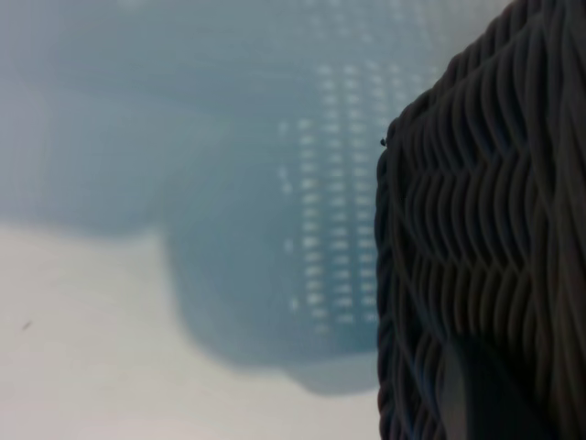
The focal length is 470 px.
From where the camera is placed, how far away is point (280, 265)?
0.766 feet

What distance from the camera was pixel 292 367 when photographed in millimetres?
235

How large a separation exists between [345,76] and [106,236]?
14.0cm

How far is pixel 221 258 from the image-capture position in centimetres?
22.7

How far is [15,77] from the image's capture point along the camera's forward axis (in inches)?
7.91

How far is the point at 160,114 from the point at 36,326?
108 millimetres

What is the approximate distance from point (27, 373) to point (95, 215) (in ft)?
0.238

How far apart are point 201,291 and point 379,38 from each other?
0.516 feet

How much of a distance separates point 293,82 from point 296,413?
16.5 cm

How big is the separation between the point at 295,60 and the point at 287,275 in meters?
0.108

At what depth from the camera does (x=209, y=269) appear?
22.5 centimetres

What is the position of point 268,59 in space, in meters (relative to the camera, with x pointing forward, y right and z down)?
(0.234, -0.015, -0.073)

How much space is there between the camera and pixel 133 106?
0.217 m

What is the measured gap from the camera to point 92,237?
21.2cm

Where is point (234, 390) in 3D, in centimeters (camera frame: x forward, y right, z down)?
(22.8, -3.1, 8.7)

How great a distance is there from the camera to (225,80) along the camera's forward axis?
22.9cm

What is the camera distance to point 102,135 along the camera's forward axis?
0.697ft

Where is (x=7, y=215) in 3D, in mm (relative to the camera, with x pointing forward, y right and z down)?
(200, -122, 3)
